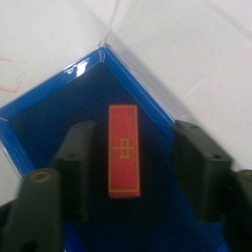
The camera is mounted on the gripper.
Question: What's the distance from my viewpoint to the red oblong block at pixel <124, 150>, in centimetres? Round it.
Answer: 9 centimetres

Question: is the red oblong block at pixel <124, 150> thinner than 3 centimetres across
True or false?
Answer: true

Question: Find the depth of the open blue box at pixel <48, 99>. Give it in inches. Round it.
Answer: 5 inches

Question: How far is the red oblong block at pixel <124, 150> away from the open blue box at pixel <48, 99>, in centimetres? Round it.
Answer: 7 centimetres

